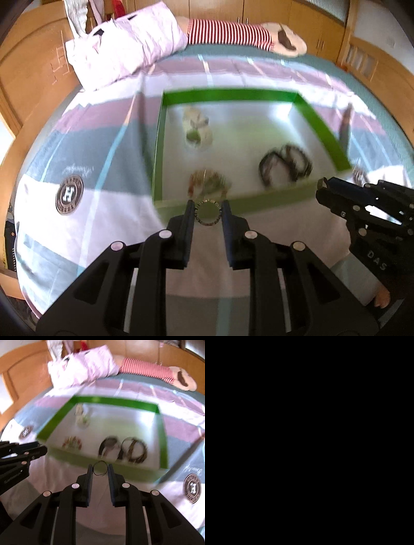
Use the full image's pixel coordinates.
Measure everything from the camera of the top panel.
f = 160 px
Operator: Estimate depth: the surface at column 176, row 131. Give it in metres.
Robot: 0.288 metres.
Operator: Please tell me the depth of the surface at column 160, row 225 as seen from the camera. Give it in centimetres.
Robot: 19.1 centimetres.
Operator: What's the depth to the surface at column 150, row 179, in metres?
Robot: 0.230 metres.
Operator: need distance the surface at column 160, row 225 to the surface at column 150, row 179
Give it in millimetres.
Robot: 74 millimetres.
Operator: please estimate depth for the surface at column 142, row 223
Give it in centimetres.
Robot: 19.2 centimetres.
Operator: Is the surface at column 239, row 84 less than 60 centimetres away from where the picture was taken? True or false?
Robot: True.
